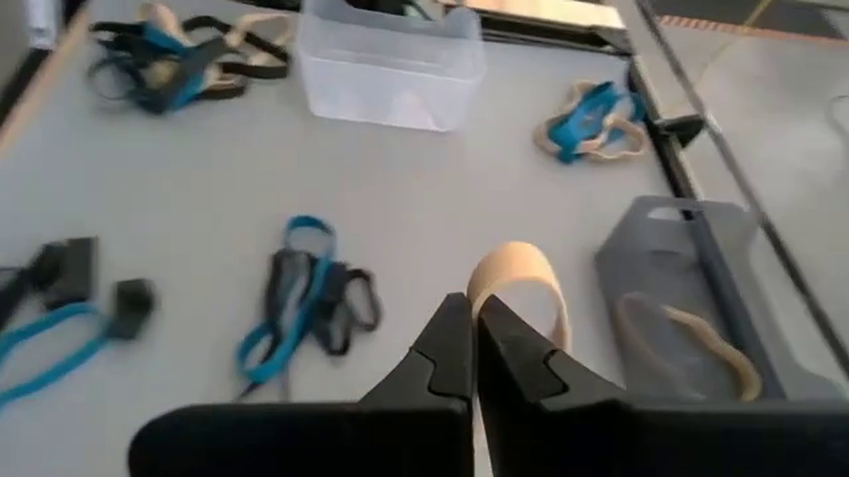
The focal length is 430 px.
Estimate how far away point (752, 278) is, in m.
0.42
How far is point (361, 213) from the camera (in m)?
0.43
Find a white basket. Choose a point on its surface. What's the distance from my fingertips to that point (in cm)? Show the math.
Where the fingertips would meet: at (474, 313), depth ≈ 10.9 cm
White basket: at (414, 90), depth ≈ 46.2 cm
Ahead = object depth − fingertip depth = 46.2 − 10.9 = 35.3 cm
Right of the fingertips ≈ -3.0 cm
Down from the fingertips ≈ -17.9 cm
Straight-line distance = √(ahead² + right² + down²) = √(35.3² + (-3.0)² + (-17.9)²) = 39.7 cm
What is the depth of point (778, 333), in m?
0.39
